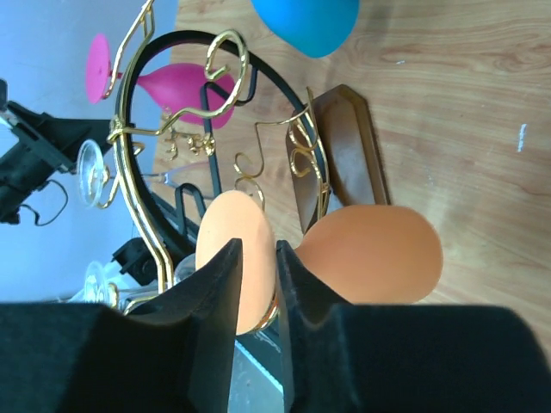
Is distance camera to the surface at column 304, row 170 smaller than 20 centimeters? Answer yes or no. No
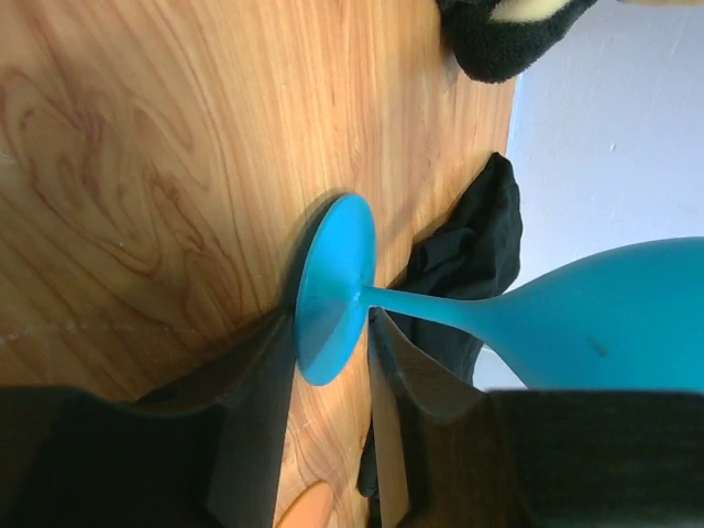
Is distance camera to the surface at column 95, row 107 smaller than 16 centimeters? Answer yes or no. Yes
